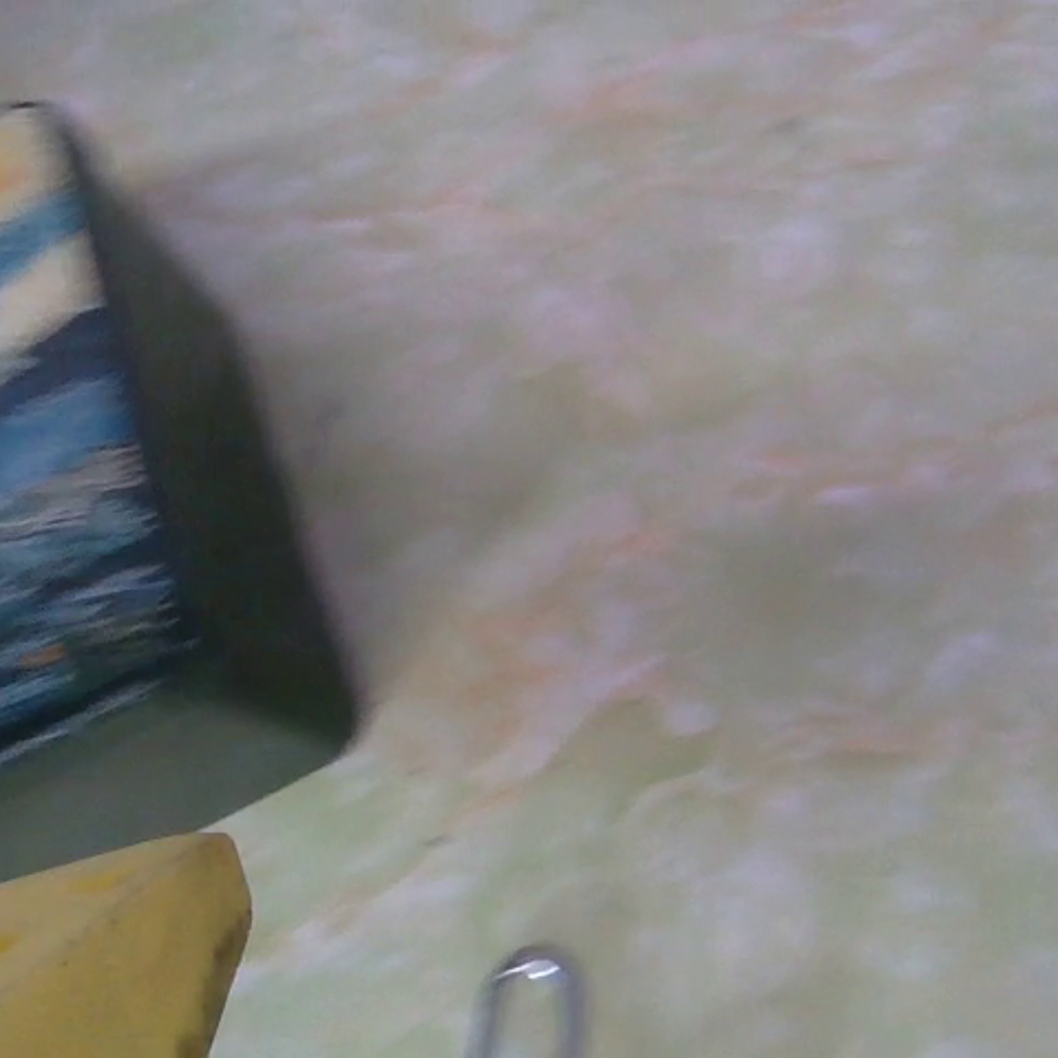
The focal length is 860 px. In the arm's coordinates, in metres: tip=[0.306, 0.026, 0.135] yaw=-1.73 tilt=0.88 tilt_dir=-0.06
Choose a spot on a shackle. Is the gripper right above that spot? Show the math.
Shackle: at (529, 997)
Where the gripper would land: (741, 903)
Gap right in the picture ≈ -0.051 m
Gap up in the picture ≈ -0.020 m
Picture right, in the arm's axes = (cos(yaw), sin(yaw)) = (cos(-1.73), sin(-1.73)) = (-0.159, -0.987)
Picture up, in the arm's axes = (-sin(yaw), cos(yaw)) = (0.987, -0.159)
Move = gap right * picture right + gap up * picture up = -0.051 * (-0.159, -0.987) + (-0.020) * (0.987, -0.159) = (-0.012, 0.054) m
Goal = tip + move = (0.306, 0.026) + (-0.012, 0.054) = (0.294, 0.080) m
Length of the move = sqrt((-0.012)^2 + 0.054^2) = 0.055 m
Lined up (within 0.02 m)? 0.055 >= 0.02, so no
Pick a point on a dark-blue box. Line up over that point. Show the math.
Dark-blue box: at (34, 484)
Where the gripper would land: (741, 903)
Gap right in the picture ≈ -0.136 m
Gap up in the picture ≈ 0.079 m
Picture right, in the arm's axes = (cos(yaw), sin(yaw)) = (cos(-1.73), sin(-1.73)) = (-0.159, -0.987)
Picture up, in the arm's axes = (-sin(yaw), cos(yaw)) = (0.987, -0.159)
Move = gap right * picture right + gap up * picture up = -0.136 * (-0.159, -0.987) + 0.079 * (0.987, -0.159) = (0.100, 0.122) m
Goal = tip + move = (0.306, 0.026) + (0.100, 0.122) = (0.406, 0.148) m
Length of the move = sqrt(0.100^2 + 0.122^2) = 0.158 m
Lined up to begin with (within 0.02 m)? 0.158 >= 0.02, so no
